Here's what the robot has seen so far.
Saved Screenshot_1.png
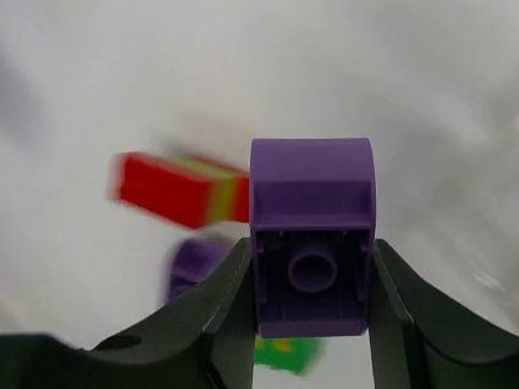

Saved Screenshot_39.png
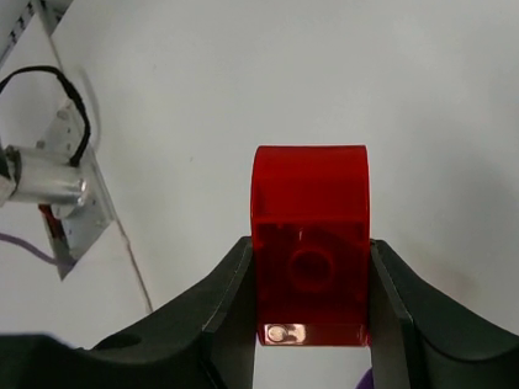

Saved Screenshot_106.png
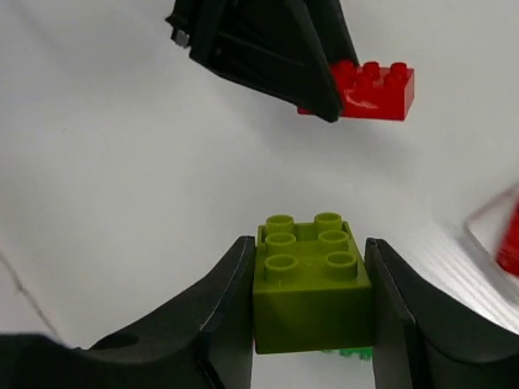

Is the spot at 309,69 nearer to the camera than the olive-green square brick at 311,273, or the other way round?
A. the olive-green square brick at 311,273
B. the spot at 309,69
A.
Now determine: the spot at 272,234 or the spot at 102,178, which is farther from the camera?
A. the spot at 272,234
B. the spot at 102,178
B.
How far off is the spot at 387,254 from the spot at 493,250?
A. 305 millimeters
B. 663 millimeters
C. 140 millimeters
A.
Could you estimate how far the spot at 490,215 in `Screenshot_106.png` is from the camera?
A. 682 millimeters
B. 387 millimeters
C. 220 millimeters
B.
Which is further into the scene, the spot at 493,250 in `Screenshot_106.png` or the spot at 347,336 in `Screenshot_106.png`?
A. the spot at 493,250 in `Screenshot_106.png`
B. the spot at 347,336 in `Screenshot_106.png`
A.
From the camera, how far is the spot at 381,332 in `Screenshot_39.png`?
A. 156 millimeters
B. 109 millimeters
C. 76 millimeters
B.
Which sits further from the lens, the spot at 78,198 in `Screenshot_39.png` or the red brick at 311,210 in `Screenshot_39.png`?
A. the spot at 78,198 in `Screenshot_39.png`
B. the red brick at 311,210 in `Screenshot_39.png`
A.
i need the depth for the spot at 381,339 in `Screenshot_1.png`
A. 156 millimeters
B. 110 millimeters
B.
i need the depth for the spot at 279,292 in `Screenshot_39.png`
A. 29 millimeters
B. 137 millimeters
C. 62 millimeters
B.
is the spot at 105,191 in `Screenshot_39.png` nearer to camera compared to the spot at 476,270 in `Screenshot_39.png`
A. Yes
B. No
B.
